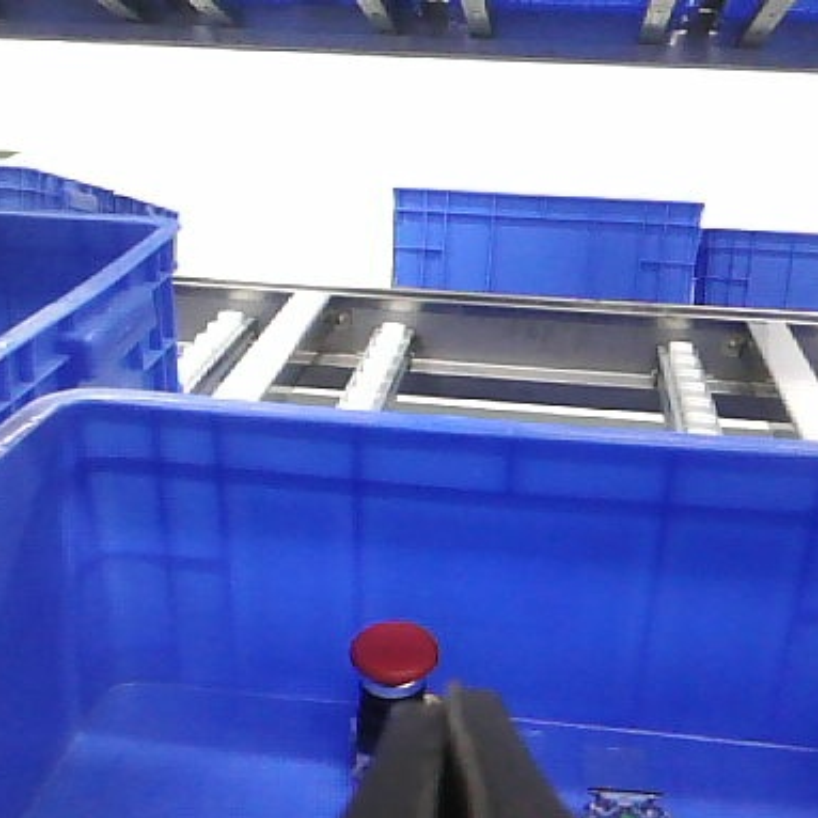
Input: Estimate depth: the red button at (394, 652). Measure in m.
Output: 0.441
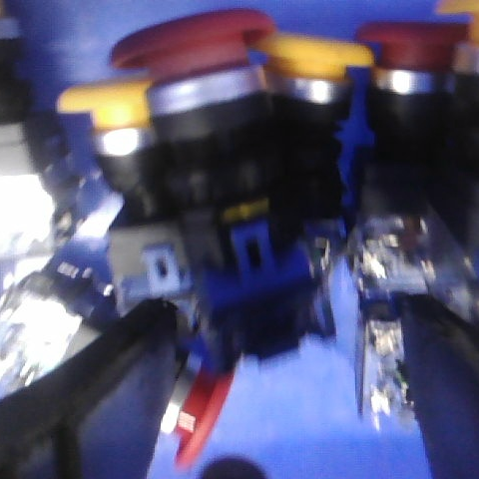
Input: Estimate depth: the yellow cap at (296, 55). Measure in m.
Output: 0.128
